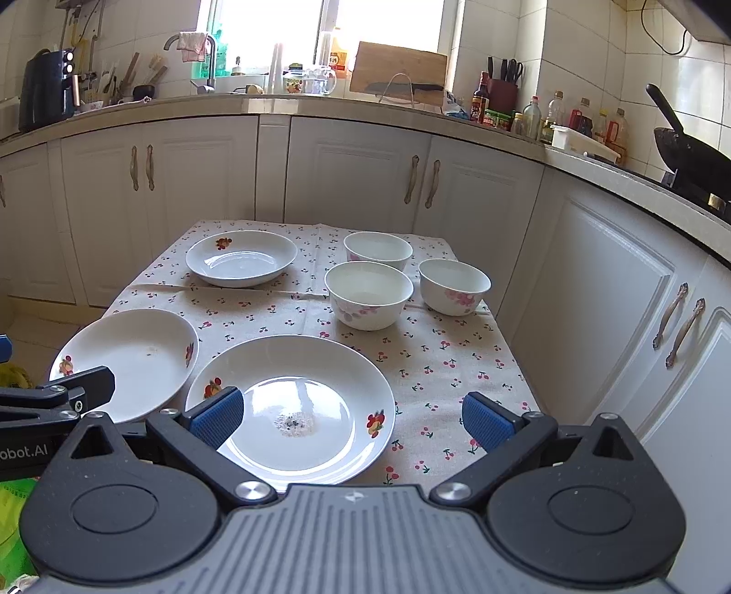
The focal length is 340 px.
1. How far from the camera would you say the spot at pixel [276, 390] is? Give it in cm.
31.9 cm.
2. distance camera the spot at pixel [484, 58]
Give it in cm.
I'd say 103.6 cm.
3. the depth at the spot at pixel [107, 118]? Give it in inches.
26.6 in, roughly.
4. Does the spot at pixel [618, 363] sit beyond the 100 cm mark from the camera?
No.
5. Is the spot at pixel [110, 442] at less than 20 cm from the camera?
Yes.
